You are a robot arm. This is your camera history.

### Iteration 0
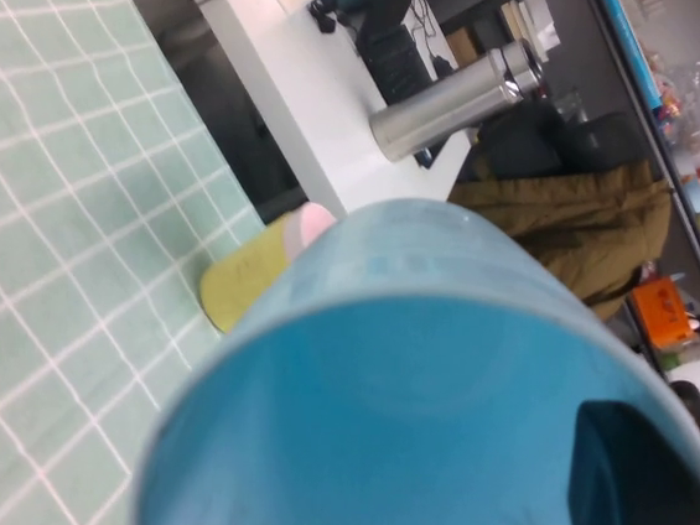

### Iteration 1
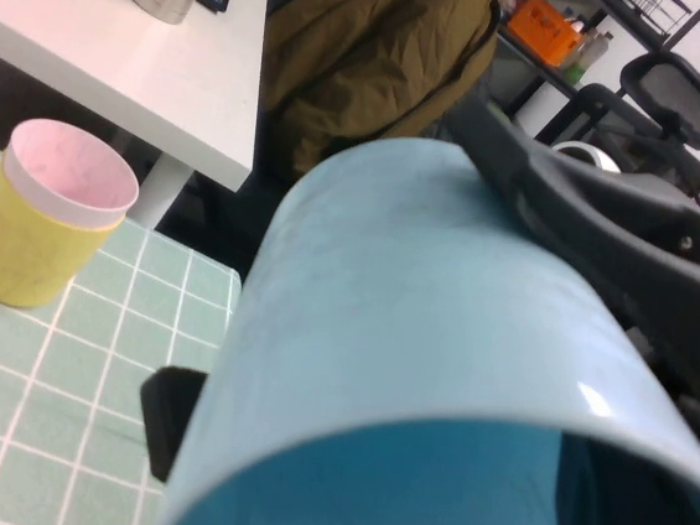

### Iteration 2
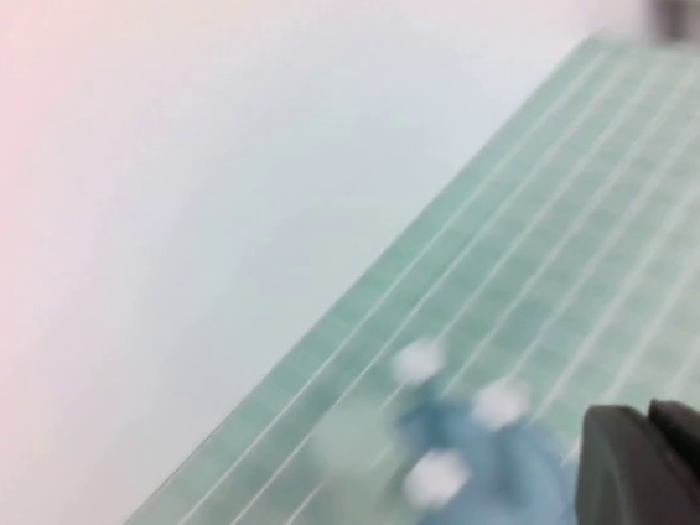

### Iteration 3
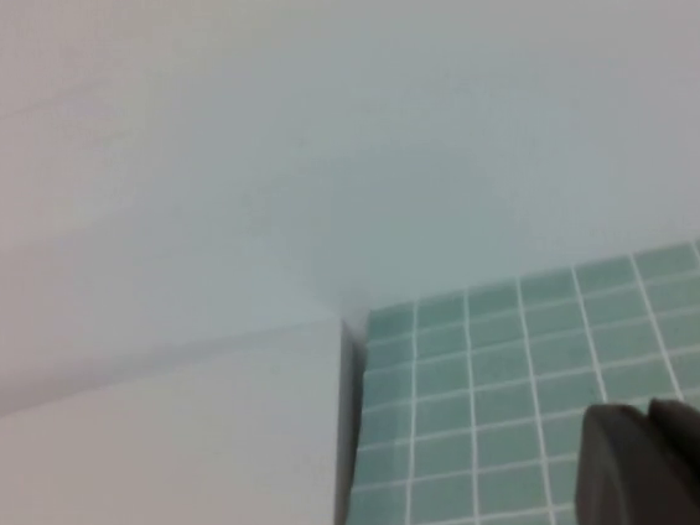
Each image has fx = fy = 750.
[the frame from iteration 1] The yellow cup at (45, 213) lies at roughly 0.42 metres from the camera.
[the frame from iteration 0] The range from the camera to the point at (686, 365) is 3.27 metres.
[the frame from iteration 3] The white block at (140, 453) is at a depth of 0.64 metres.
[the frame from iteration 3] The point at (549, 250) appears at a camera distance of 0.60 metres.
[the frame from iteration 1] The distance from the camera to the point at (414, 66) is 1.59 metres.
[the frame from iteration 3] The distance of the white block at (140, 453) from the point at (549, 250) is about 0.38 metres.
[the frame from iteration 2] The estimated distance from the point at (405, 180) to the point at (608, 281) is 0.21 metres.
